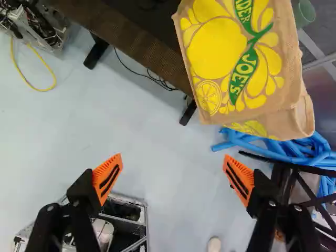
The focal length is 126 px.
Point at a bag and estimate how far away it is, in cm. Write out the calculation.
Position in the image: (225, 58)
Edges: (189, 80), (301, 57)
Size in the image = √((301 - 189)² + (80 - 57)²) = 114 px
Physical size ≈ 31.2 cm
Distance from the camera = focal length × physical size / size in the image = 126 × 31.2 / 114 = 34.5 cm
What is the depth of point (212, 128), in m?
1.239
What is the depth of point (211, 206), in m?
1.240
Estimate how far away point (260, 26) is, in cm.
28.1
